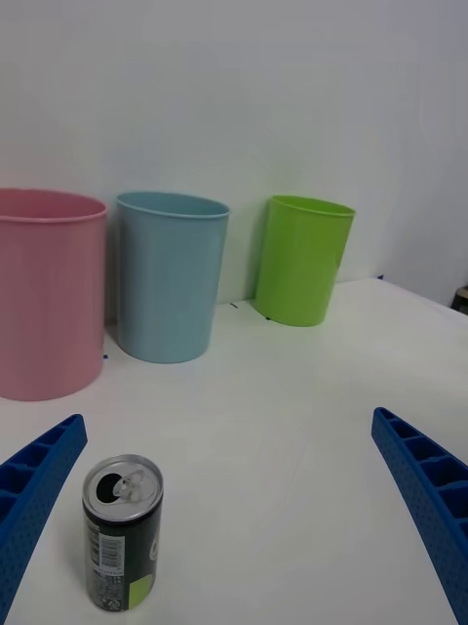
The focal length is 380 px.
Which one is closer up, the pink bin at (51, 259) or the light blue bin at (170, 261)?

the pink bin

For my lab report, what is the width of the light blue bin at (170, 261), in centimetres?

14.2 centimetres

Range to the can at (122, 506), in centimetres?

24.2 centimetres

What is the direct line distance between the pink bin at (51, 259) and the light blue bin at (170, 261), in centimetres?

15.1 centimetres

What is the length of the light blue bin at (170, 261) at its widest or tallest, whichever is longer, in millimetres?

267 millimetres

